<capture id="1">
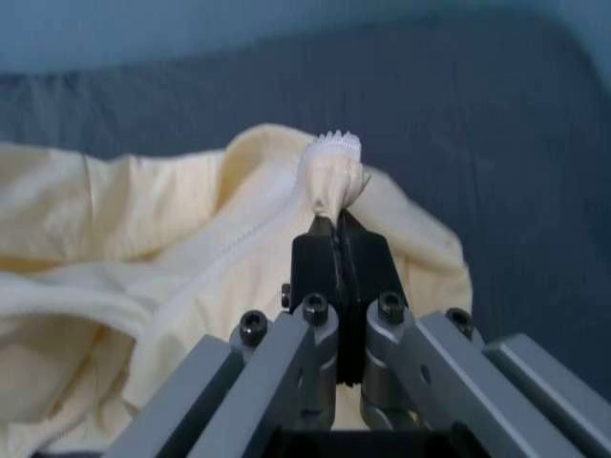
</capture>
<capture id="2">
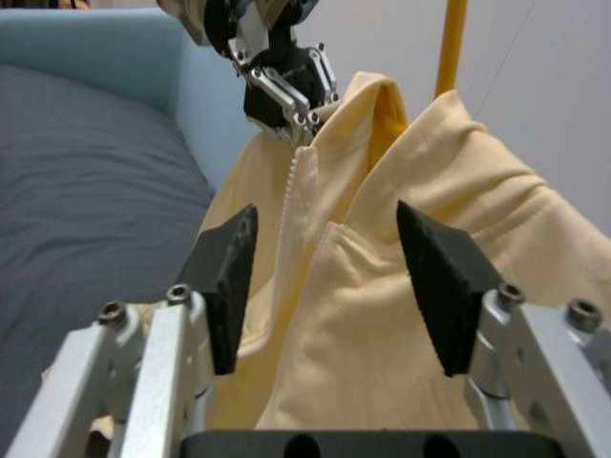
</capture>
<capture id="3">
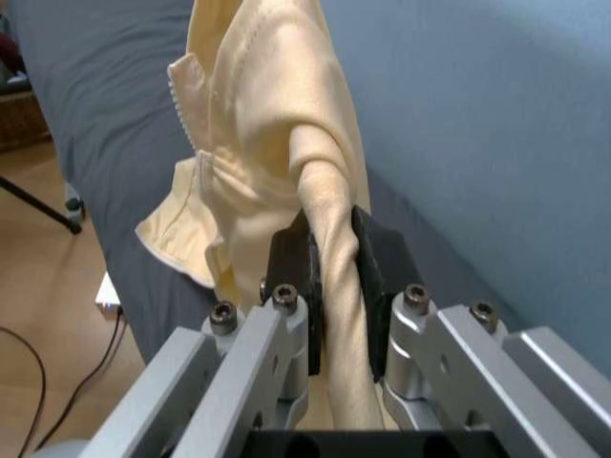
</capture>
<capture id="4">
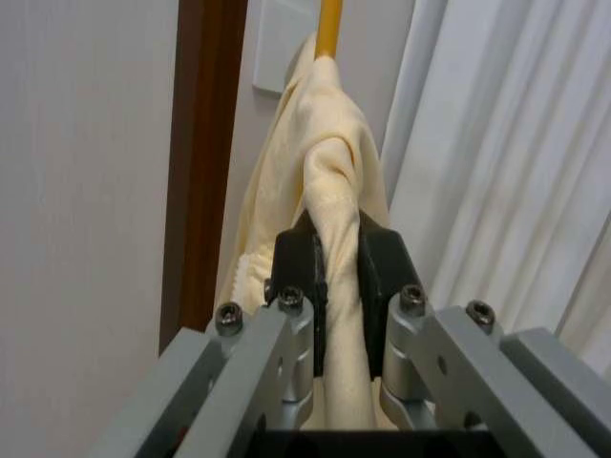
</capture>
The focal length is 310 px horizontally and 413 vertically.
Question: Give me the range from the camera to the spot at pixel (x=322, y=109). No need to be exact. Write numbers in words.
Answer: fourteen centimetres

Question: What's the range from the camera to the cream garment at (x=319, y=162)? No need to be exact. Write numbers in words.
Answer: thirteen centimetres

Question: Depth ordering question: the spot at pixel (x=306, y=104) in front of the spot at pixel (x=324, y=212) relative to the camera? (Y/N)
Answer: N

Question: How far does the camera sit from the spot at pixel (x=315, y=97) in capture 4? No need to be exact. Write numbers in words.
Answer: fourteen centimetres

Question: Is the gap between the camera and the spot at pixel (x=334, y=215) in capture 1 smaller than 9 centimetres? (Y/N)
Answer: N

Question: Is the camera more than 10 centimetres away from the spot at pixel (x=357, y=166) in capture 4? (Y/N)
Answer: Y

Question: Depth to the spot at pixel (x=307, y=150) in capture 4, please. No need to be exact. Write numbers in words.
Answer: fourteen centimetres

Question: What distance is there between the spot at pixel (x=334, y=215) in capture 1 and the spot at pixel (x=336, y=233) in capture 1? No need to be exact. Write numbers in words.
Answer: one centimetre

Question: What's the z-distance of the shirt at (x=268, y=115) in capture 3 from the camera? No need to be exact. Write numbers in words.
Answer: fourteen centimetres

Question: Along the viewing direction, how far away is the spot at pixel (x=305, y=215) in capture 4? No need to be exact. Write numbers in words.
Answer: thirteen centimetres

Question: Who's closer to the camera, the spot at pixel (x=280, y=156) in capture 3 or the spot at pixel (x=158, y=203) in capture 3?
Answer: the spot at pixel (x=280, y=156) in capture 3

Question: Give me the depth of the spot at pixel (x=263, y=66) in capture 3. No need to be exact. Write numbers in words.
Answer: fifteen centimetres

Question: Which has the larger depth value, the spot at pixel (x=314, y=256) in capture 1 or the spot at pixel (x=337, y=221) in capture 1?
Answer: the spot at pixel (x=337, y=221) in capture 1

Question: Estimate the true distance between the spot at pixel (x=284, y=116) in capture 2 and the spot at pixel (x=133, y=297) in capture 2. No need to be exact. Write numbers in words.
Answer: fifty-three centimetres

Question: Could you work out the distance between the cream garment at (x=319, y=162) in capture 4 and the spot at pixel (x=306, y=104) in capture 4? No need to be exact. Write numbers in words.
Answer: three centimetres

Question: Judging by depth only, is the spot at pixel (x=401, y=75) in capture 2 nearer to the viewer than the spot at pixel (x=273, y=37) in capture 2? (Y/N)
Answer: N

